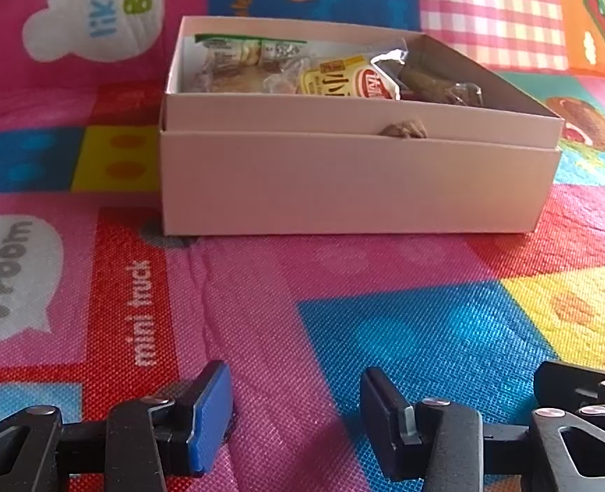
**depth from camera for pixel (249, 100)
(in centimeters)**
I'd estimate 20.2 centimeters.

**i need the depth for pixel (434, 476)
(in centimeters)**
About 7.2 centimeters.

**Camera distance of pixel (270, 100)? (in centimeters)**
20.4 centimeters or so.

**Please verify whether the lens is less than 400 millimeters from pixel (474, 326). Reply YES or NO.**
YES.

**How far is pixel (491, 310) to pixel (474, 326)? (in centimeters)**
Around 1.5 centimeters.

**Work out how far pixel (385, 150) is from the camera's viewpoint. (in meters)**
Close to 0.223 meters.

